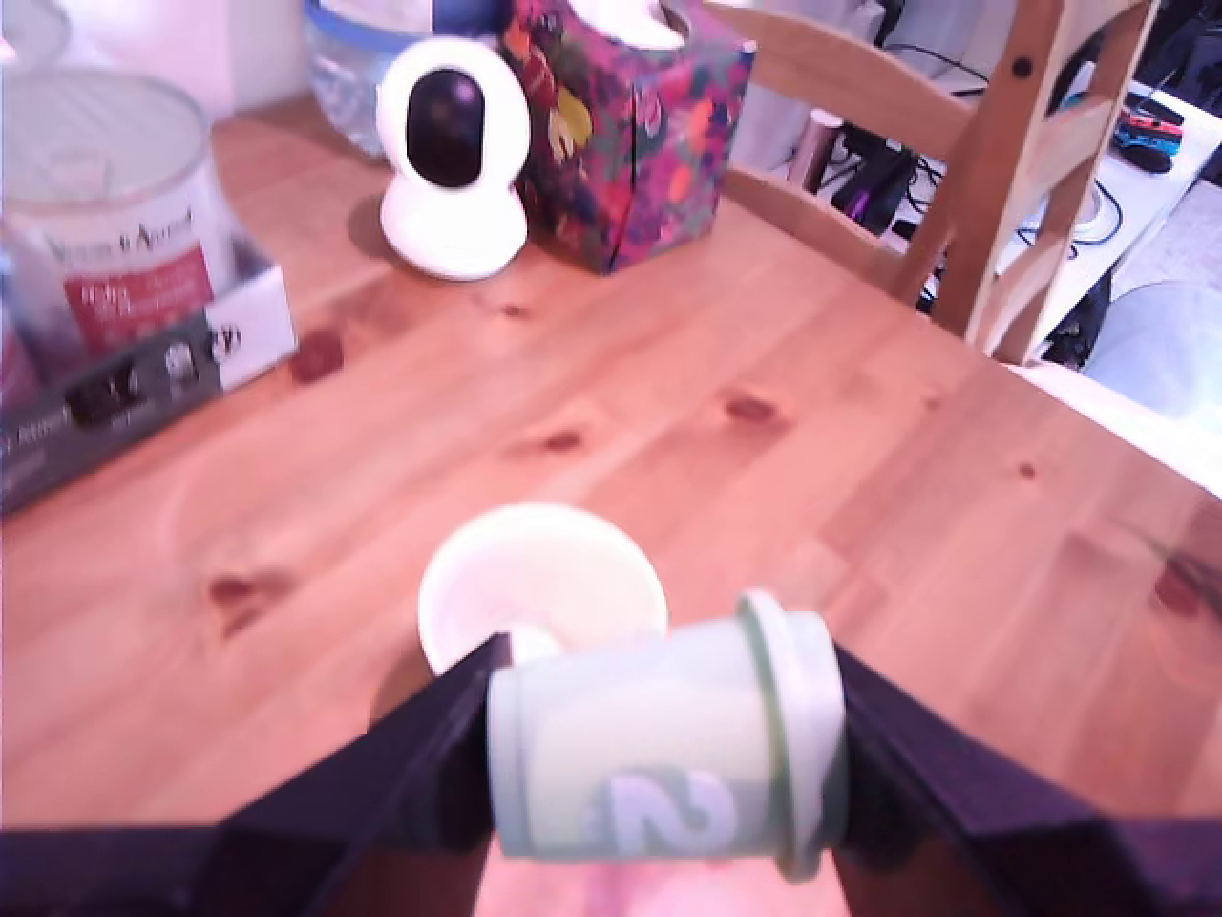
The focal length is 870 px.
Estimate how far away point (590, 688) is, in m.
0.105
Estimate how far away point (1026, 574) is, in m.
0.428
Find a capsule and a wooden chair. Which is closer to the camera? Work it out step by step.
Capsule: pixel (667, 763), depth ≈ 10.0 cm
Wooden chair: pixel (993, 174), depth ≈ 65.9 cm
Comparison: 10.0 < 65.9
Answer: capsule
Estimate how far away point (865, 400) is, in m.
0.492
